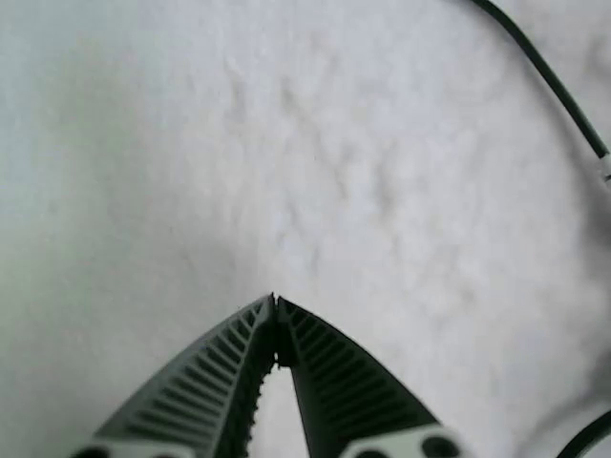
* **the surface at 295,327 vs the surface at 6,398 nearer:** surface at 295,327
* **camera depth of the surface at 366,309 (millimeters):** 164
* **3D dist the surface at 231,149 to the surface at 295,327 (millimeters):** 91
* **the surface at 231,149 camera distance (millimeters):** 177
